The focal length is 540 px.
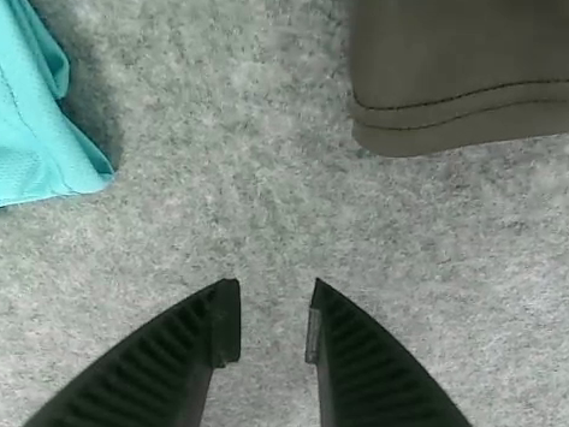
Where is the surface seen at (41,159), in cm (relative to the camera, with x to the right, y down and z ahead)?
(-7.8, -1.7, 17.3)

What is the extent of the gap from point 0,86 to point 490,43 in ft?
0.430

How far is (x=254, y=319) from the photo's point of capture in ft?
0.717

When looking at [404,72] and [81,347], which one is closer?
[404,72]

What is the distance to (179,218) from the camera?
192 millimetres

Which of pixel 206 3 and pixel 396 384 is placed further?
pixel 206 3

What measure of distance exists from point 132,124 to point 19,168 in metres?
0.039

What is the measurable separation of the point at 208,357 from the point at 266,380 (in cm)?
13.1

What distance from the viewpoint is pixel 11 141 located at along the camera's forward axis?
17.1 cm

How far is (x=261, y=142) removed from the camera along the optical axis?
17.4 centimetres

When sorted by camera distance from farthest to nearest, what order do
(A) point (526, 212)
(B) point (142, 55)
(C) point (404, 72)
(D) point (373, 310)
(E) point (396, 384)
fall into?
(D) point (373, 310)
(A) point (526, 212)
(B) point (142, 55)
(C) point (404, 72)
(E) point (396, 384)

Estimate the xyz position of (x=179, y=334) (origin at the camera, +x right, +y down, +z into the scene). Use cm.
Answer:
(-2.1, 2.5, 10.9)

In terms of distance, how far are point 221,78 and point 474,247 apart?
10.5 cm

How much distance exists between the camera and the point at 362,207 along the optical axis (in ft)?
0.609

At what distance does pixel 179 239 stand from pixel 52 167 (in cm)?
5.0

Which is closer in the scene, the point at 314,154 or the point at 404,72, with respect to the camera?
the point at 404,72

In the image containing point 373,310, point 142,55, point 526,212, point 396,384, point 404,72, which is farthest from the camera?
point 373,310

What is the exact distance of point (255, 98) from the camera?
166 mm

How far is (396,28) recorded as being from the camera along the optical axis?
0.131 metres

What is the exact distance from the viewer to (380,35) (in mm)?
132

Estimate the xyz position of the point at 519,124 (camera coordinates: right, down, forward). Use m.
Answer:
(0.065, -0.025, 0.152)

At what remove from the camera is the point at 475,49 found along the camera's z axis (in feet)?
0.448
